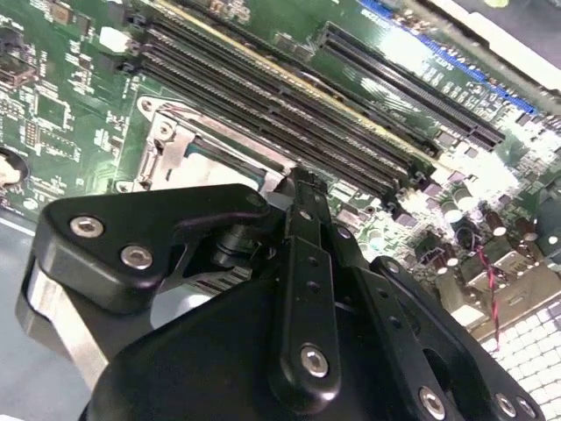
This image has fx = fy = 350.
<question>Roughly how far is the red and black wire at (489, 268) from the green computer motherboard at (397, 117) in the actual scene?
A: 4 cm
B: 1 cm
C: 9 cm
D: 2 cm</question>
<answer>C</answer>
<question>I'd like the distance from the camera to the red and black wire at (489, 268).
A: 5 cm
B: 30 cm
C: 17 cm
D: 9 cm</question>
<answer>C</answer>
